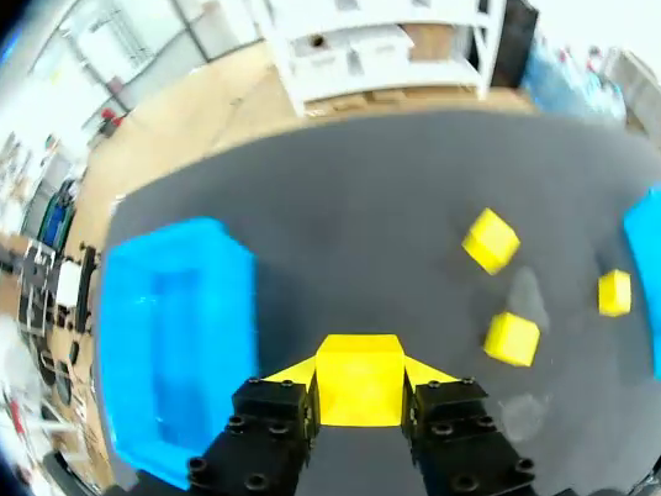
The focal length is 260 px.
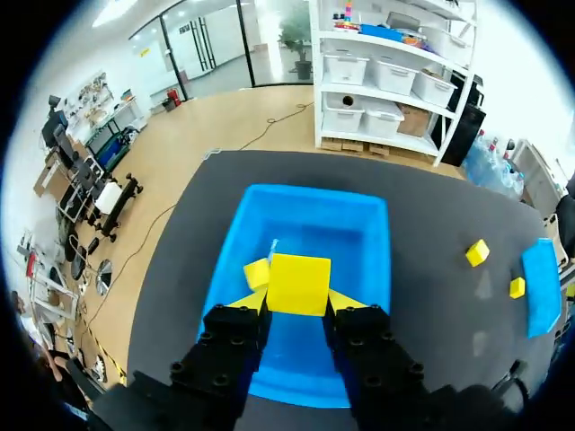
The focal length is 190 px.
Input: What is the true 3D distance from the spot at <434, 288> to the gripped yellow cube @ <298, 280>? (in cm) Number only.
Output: 23.7
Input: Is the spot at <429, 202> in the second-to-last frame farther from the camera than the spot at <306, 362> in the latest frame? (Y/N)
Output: Y
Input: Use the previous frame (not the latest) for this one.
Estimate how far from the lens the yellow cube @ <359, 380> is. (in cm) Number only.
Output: 9.2
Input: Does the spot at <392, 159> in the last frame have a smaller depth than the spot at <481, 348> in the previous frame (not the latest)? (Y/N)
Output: N
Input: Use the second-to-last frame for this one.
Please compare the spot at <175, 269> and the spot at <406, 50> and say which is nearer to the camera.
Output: spot at <175, 269>
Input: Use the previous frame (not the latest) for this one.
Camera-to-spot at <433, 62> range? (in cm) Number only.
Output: 117.2
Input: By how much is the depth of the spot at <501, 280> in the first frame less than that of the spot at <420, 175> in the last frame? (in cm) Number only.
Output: 13.1
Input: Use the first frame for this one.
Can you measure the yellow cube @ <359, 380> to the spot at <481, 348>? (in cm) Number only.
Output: 14.4
